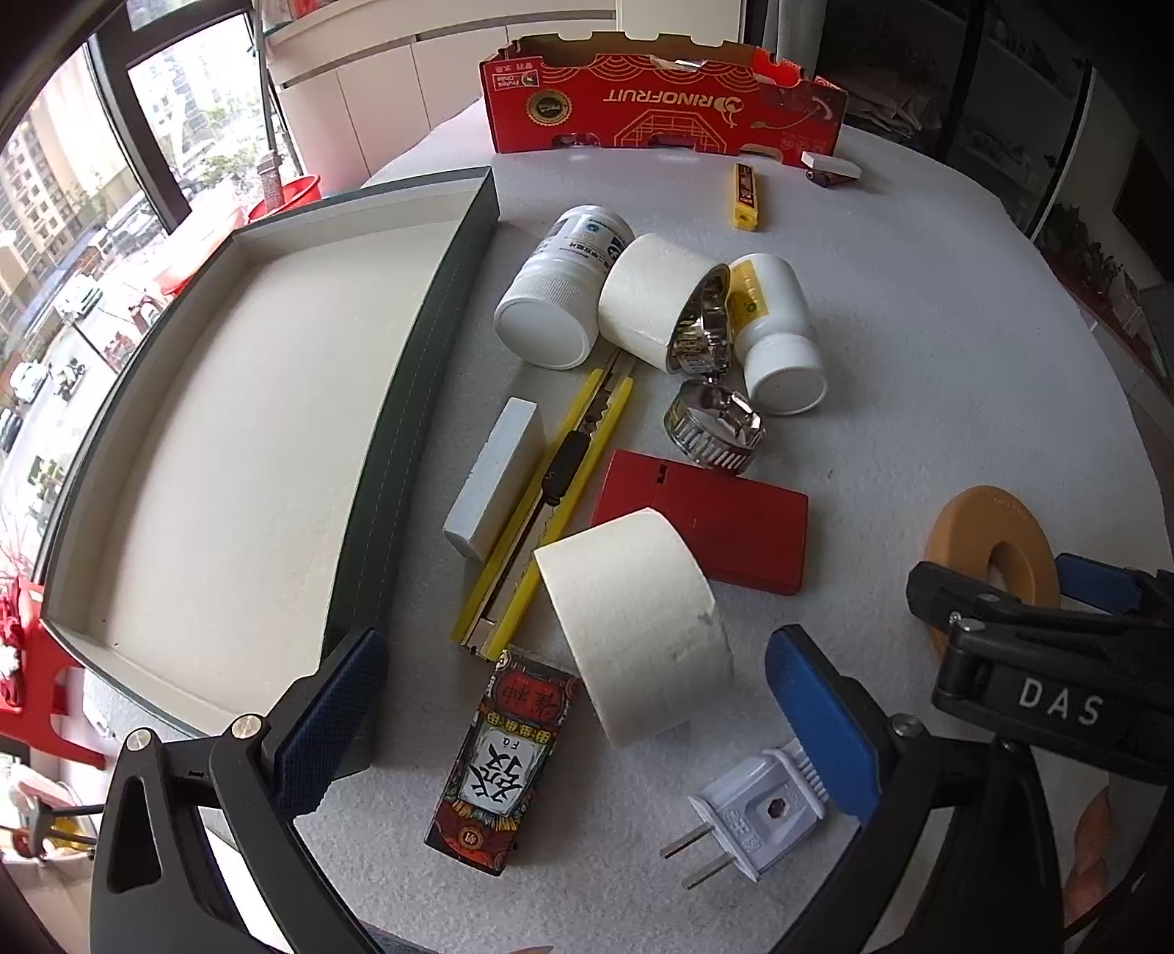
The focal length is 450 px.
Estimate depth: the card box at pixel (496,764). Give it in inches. 4 in.
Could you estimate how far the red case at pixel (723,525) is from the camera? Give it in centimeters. It's roughly 13 cm from the lens.
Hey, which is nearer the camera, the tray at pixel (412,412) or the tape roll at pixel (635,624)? The tape roll sits closer.
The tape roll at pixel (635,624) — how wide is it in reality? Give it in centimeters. My estimate is 3 cm.
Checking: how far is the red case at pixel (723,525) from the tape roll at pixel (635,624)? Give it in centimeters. Roughly 6 cm in a straight line.
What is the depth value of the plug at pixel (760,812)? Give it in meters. About 0.09 m from the camera.
